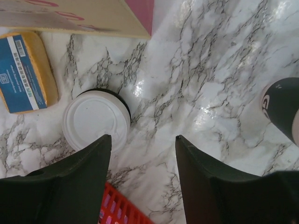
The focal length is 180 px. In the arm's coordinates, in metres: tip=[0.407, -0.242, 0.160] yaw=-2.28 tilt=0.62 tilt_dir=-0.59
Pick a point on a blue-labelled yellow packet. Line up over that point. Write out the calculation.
Blue-labelled yellow packet: at (25, 69)
Going straight down, the gripper lands at: (154, 103)
Error right in the picture ~ -0.172 m
Error up in the picture ~ 0.054 m
Picture right, in the arm's axes = (cos(yaw), sin(yaw)) = (cos(-2.28), sin(-2.28)) = (-0.651, -0.759)
Picture up, in the arm's axes = (-sin(yaw), cos(yaw)) = (0.759, -0.651)
Move = error right * picture right + error up * picture up = -0.172 * (-0.651, -0.759) + 0.054 * (0.759, -0.651) = (0.153, 0.095) m
Goal = tip + move = (0.407, -0.242) + (0.153, 0.095) = (0.560, -0.147) m
Length of the move = sqrt(0.153**2 + 0.095**2) = 0.180 m
Lined up already (within 0.02 m)? 0.180 >= 0.02, so no
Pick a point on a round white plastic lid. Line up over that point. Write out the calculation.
Round white plastic lid: at (96, 125)
Going straight down, the gripper lands at: (154, 103)
Error right in the picture ~ -0.081 m
Error up in the picture ~ -0.026 m
Picture right, in the arm's axes = (cos(yaw), sin(yaw)) = (cos(-2.28), sin(-2.28)) = (-0.651, -0.759)
Picture up, in the arm's axes = (-sin(yaw), cos(yaw)) = (0.759, -0.651)
Move = error right * picture right + error up * picture up = -0.081 * (-0.651, -0.759) + (-0.026) * (0.759, -0.651) = (0.033, 0.078) m
Goal = tip + move = (0.407, -0.242) + (0.033, 0.078) = (0.440, -0.164) m
Length of the move = sqrt(0.033**2 + 0.078**2) = 0.085 m
Lined up already (within 0.02 m)? 0.085 >= 0.02, so no
